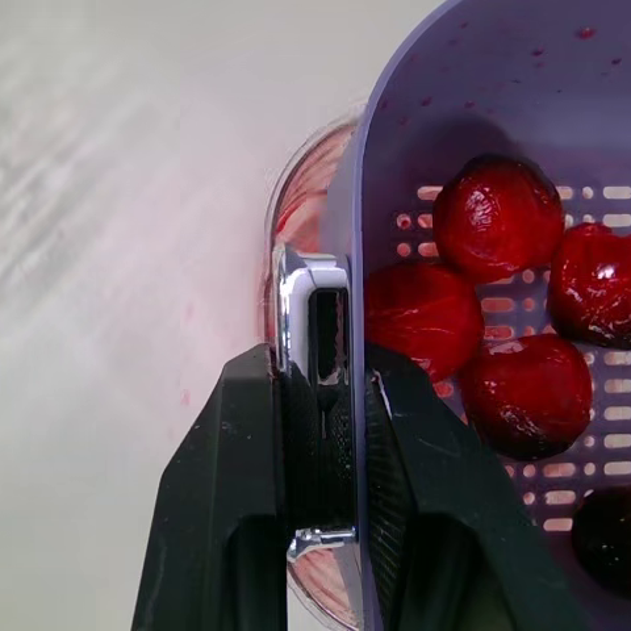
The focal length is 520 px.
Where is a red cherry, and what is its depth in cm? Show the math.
Position in the image: (498, 217)
Opposite edges: (433, 236), (557, 196)
Apparent size = √((557 - 433)² + (236 - 196)²) = 130 px
True size ≈ 3.4 cm
Distance = focal length · true size / apparent size = 520 · 3.4 / 130 = 13.6 cm
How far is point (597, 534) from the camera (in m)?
0.137
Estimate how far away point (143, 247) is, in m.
0.202
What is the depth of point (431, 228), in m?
0.145
